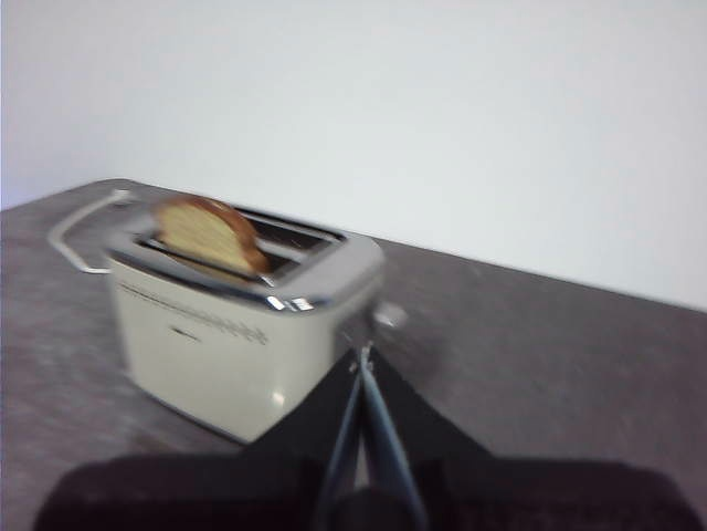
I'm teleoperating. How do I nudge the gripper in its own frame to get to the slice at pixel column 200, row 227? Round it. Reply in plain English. In the end effector's own frame, reaching the slice at pixel column 200, row 227 takes a move of 5 inches left, 2 inches down and 11 inches forward.
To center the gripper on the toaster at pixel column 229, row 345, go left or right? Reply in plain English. Aligning the TCP with the toaster at pixel column 229, row 345 requires a shift to the left.
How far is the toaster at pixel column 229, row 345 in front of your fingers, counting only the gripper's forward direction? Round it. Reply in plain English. Looking down the gripper's axis, the fingertips are behind the toaster at pixel column 229, row 345 by 10 inches.
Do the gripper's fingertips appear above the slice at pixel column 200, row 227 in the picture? No.
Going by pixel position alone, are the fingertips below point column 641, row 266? Yes.
